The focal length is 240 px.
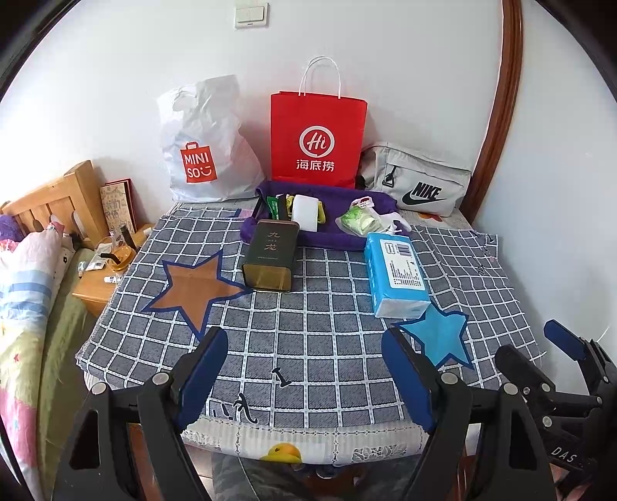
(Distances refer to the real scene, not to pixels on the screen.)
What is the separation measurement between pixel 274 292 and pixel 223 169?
0.311m

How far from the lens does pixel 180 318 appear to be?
0.343 meters

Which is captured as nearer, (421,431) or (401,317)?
(421,431)

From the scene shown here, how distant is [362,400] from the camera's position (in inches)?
11.00

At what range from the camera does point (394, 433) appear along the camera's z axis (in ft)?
0.806

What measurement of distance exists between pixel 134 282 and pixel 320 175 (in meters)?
0.507

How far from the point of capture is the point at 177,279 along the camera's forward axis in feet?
1.295

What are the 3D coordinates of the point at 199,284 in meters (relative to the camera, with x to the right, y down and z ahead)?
(-0.187, 0.031, 0.393)

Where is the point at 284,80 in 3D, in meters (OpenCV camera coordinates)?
(-0.056, -0.507, 0.494)

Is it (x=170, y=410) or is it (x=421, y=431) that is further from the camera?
(x=421, y=431)

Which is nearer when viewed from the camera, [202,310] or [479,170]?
[202,310]

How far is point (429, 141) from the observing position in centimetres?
61.1

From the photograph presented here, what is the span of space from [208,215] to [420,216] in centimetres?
57.6

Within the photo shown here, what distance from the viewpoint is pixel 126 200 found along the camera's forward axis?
26.46 inches

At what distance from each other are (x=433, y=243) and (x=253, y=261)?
44.1 centimetres

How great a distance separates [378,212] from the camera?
0.592m

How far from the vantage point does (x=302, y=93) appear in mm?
511
